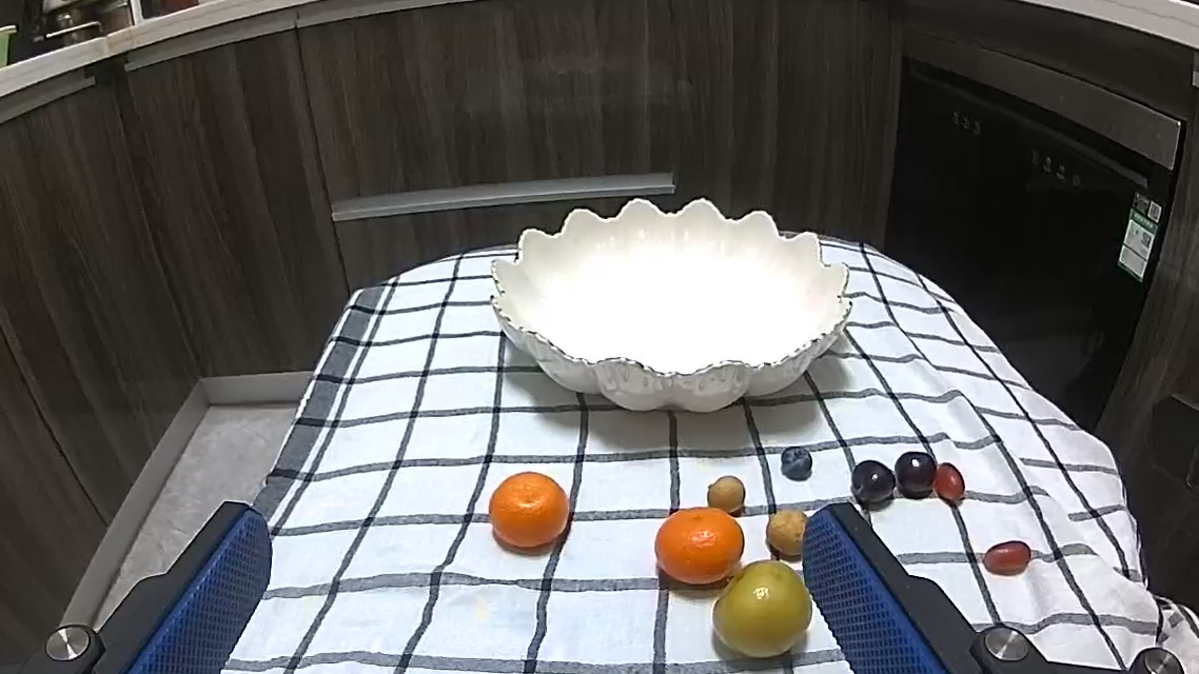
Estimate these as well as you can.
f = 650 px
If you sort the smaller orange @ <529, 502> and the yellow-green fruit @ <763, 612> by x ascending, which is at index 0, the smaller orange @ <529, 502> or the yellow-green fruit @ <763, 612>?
the smaller orange
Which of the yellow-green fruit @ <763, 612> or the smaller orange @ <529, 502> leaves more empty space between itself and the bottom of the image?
the smaller orange
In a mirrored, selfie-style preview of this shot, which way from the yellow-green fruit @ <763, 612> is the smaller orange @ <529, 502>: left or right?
right
